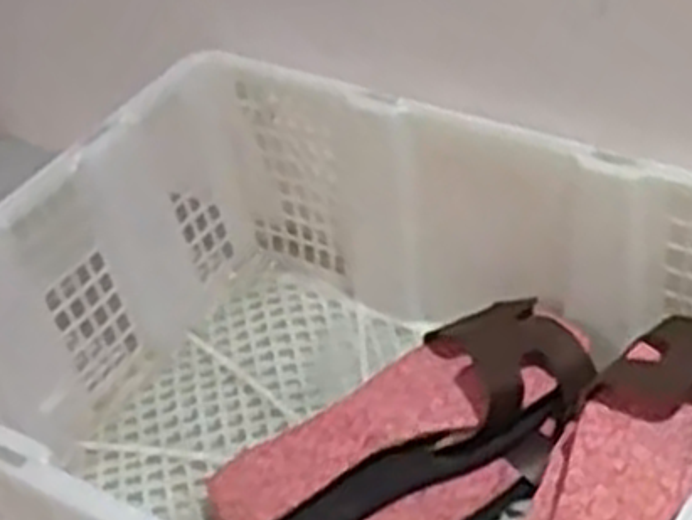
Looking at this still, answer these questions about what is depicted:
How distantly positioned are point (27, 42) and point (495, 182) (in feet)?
1.673

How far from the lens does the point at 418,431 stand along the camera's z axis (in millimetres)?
783

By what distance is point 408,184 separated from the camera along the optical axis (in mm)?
845

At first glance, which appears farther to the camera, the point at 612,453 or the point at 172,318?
the point at 172,318

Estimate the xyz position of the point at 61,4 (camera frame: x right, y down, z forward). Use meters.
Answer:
(-0.244, -0.220, 1.137)

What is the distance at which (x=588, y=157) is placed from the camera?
0.750 m

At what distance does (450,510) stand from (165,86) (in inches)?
13.31

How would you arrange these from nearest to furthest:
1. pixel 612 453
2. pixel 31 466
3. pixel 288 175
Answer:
1. pixel 31 466
2. pixel 612 453
3. pixel 288 175

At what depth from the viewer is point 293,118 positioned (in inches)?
34.78

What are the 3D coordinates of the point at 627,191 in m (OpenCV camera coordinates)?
(0.162, -0.040, 0.749)

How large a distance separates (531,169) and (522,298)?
9.7cm

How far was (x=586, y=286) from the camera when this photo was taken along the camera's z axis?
31.51 inches

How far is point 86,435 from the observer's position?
0.858m

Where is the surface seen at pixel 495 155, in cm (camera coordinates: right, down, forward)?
(9.0, -6.2, 78.1)

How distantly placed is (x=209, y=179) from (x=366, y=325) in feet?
0.492

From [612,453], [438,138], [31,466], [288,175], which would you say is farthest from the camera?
[288,175]

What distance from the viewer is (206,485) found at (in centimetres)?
81.1

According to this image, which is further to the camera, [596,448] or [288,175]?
[288,175]

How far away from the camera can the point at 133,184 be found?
2.848 ft

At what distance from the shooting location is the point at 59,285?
0.834 metres

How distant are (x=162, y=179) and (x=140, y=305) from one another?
0.286ft

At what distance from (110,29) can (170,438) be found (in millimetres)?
441

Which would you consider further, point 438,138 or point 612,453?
point 438,138
